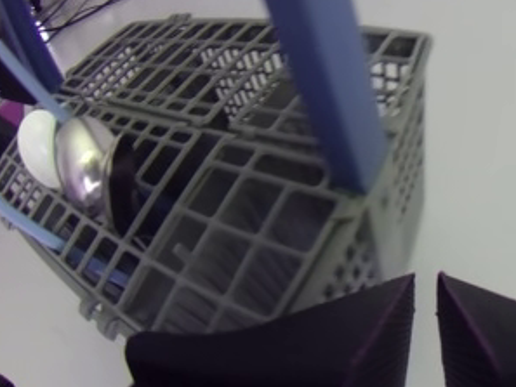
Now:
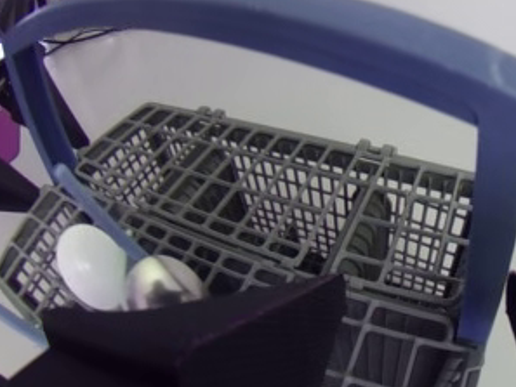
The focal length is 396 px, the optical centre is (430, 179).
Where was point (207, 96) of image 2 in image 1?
hidden
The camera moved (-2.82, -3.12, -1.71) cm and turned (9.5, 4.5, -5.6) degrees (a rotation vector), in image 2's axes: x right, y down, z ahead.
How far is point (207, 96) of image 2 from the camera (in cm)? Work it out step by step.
In image 1: hidden, so can't triangulate
Depth ≈ 41.4 cm
